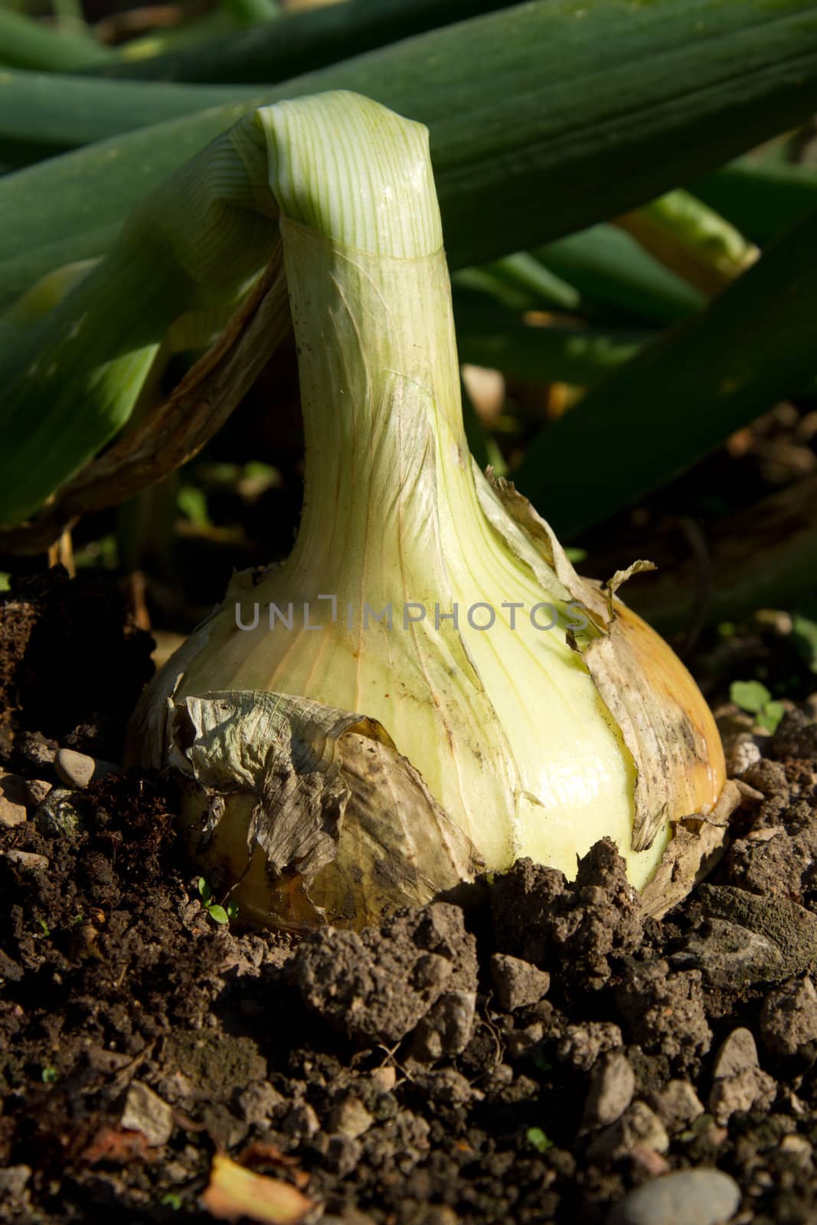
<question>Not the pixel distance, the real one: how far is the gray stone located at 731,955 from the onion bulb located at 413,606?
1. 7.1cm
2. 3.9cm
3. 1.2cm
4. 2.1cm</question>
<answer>1</answer>
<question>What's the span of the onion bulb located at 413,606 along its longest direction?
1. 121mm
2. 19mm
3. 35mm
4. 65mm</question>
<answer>1</answer>
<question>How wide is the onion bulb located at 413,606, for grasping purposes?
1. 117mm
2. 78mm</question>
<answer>2</answer>
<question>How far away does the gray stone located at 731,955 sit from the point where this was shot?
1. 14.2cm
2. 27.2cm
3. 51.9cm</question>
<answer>2</answer>
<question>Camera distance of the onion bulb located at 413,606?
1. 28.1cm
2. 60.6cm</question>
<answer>1</answer>
